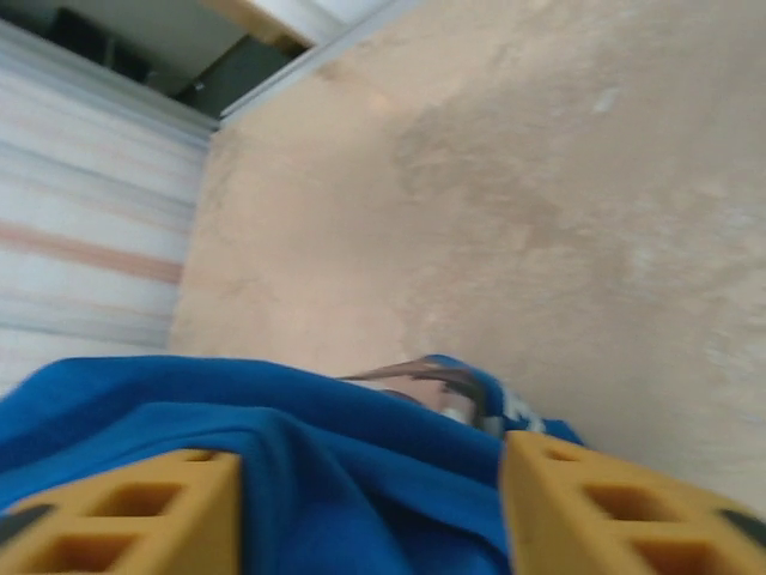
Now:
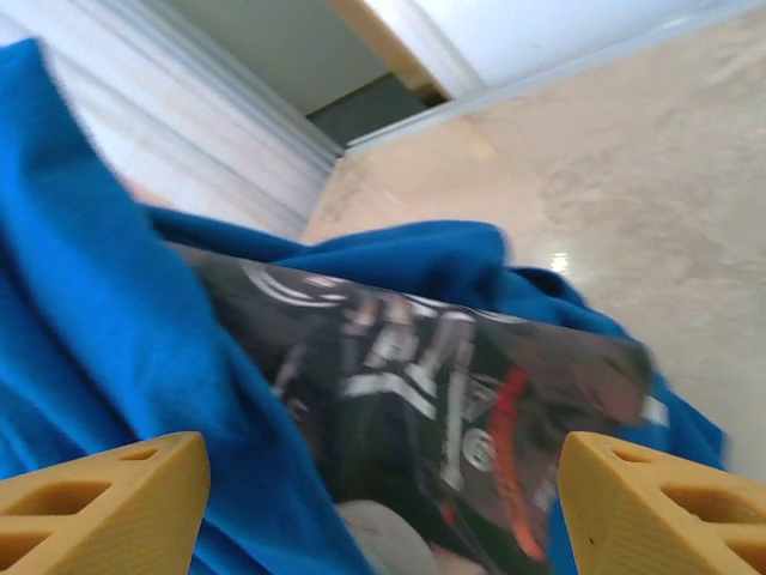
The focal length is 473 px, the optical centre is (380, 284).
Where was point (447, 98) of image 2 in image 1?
[307, 46]
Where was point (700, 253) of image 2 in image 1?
[539, 218]
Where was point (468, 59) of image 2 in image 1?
out of view
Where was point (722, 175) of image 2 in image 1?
[553, 122]
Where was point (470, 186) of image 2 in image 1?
[331, 156]
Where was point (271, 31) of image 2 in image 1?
out of view
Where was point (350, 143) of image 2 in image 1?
[223, 112]
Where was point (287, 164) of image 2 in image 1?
[160, 152]
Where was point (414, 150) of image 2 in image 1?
[278, 117]
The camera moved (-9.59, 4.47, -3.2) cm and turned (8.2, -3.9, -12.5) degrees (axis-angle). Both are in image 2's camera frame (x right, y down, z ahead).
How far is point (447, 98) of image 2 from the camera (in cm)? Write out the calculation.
Same point in image 1: (307, 46)
Lens distortion: small
With the camera's turn undone = (307, 46) rotated by (-8.2, 3.9, 12.5) degrees = (385, 120)
Shift in x = 385 - 447 = -62 px
Pixels from centre = 385 - 380 = 5 px
Depth = (focal length * move right - pixels from centre * move ahead) / shift = (473 * (-9.59) - 5 * (-3.2)) / (-62) = (-4536.07 - (-16)) / (-62) = -4520.07 / (-62) = 72.9 cm
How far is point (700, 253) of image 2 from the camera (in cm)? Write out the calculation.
Same point in image 1: (539, 218)
Lens distortion: small
With the camera's turn undone = (539, 218) rotated by (-8.2, 3.9, 12.5) degrees = (578, 325)
Shift in x = 578 - 700 = -122 px
Pixels from centre = 578 - 380 = 198 px
Depth = (focal length * move right - pixels from centre * move ahead) / shift = (473 * (-9.59) - 198 * (-3.2)) / (-122) = (-4536.07 - (-633.6)) / (-122) = -3902.47 / (-122) = 32.0 cm
